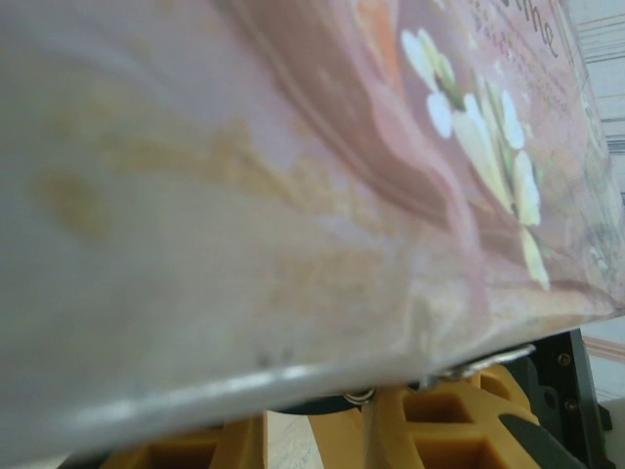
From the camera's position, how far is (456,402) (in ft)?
0.220

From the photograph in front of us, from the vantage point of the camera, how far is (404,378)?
0.068 metres

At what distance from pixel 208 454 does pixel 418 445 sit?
3.3 centimetres

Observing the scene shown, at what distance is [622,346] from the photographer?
552 millimetres

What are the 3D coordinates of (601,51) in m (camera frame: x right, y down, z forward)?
(0.364, -0.225, 0.470)

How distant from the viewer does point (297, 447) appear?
23.4 cm

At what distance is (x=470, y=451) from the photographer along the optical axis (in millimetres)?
55

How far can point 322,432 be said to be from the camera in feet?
0.371

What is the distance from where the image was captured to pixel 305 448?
0.786 feet

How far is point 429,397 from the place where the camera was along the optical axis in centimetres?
7.0

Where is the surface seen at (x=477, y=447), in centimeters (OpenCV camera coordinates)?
(2.5, 3.1, 5.5)

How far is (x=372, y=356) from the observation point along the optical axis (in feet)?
0.206

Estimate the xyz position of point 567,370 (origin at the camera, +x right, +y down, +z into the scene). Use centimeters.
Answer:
(9.4, 5.0, 13.6)
